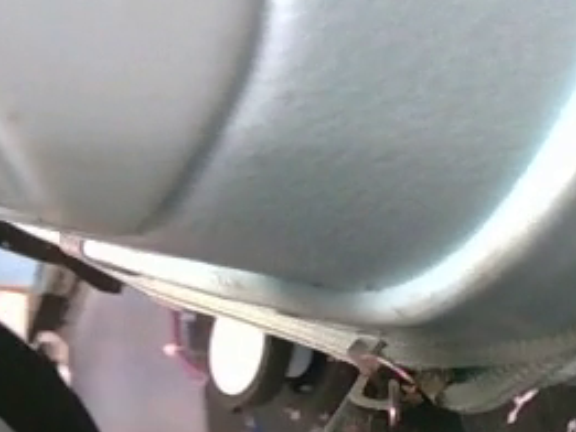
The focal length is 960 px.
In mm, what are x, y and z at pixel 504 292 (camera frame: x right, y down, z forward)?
(20, 7, 85)

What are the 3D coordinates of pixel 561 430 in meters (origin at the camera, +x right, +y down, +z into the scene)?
(0.082, 0.064, 0.275)

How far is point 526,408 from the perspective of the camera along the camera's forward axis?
293 millimetres

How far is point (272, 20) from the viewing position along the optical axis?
0.072 meters

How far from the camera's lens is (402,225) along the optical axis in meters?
0.083

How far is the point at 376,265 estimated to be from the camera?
0.089 m

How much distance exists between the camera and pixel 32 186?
8.4 cm

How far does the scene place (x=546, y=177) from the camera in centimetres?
7.5

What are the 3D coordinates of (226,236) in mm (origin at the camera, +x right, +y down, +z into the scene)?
(-5, 2, 88)

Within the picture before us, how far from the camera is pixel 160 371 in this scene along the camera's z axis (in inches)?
28.10

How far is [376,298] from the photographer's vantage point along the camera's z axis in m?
0.093

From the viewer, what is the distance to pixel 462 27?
0.071 metres
